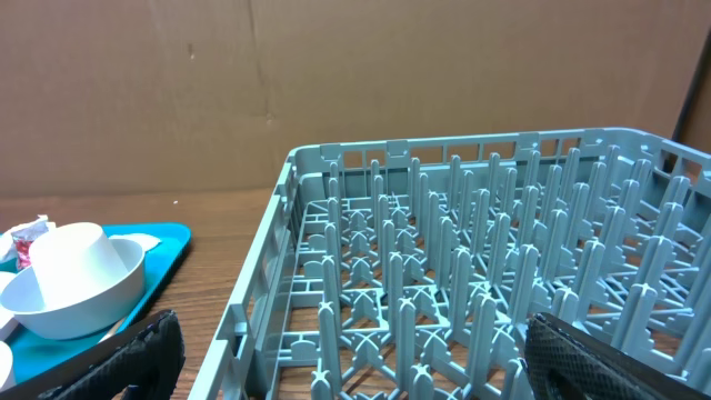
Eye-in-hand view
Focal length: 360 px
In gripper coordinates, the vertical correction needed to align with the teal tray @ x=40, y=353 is 193 millimetres down.
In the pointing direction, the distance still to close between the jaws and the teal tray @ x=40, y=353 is 163 millimetres.
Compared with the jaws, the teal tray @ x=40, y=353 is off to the left.
